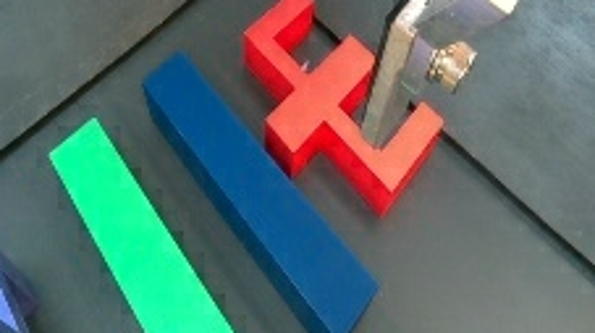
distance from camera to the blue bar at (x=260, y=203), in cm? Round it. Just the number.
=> 27
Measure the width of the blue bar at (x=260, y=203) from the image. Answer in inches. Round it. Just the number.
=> 2
